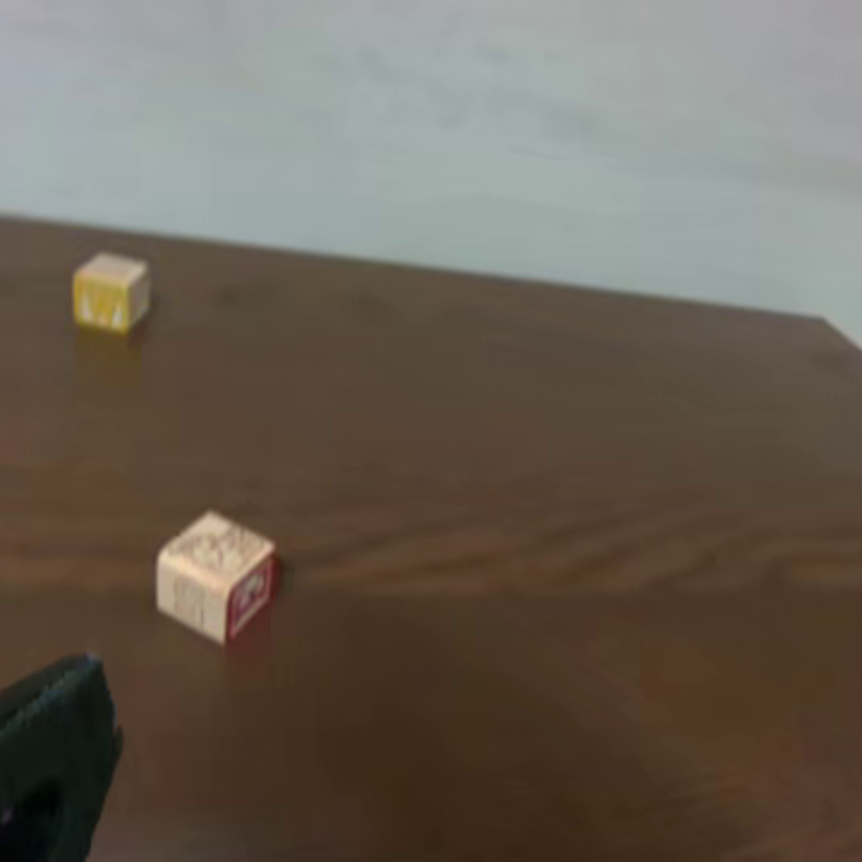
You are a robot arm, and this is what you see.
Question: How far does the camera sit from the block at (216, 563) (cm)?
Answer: 27.5 centimetres.

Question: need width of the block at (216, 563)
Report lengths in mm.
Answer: 45 millimetres.

